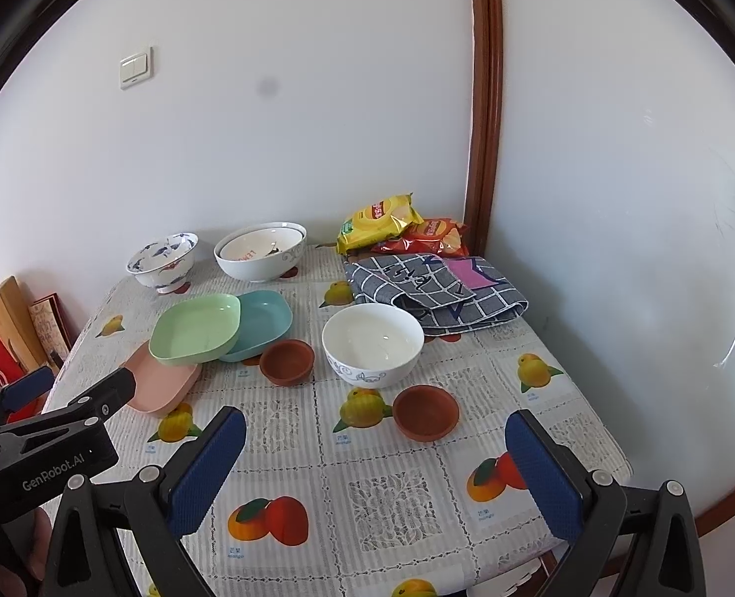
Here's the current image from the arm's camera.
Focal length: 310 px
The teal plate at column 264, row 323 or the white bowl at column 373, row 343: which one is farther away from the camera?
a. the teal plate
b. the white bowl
a.
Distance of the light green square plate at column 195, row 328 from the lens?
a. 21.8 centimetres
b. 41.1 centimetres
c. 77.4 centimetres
b.
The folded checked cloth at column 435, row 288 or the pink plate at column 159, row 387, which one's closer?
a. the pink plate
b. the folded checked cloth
a.
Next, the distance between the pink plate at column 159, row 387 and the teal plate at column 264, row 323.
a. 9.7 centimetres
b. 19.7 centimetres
b.
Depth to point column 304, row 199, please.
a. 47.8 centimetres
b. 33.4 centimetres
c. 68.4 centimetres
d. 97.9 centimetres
c.
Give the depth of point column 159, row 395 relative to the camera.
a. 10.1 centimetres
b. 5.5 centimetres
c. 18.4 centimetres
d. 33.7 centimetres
d.
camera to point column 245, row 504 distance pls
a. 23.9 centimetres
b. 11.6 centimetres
a.
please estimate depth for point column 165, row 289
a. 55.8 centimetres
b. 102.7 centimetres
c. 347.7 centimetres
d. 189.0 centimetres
a.
